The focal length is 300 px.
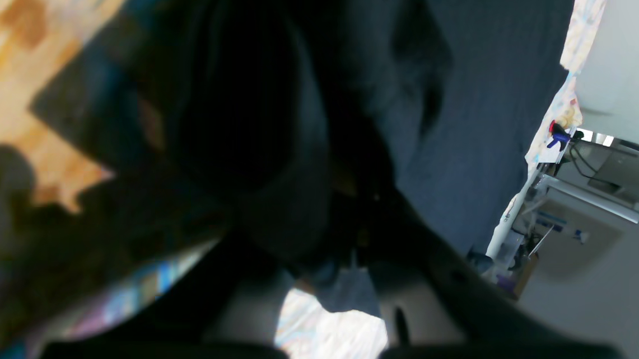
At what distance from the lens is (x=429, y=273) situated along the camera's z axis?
64mm

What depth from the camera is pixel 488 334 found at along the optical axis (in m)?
0.051

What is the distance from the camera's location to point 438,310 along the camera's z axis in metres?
0.060

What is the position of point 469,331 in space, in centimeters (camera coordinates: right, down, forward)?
(2.7, 2.7, 5.2)

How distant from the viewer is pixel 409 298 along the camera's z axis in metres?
0.072

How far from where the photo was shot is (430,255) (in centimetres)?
6.9

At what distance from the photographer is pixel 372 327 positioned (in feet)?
0.783

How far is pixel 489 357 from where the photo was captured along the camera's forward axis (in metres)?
0.039

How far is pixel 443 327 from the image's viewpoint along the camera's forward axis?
0.191 feet

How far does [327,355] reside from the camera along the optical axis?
0.620 ft
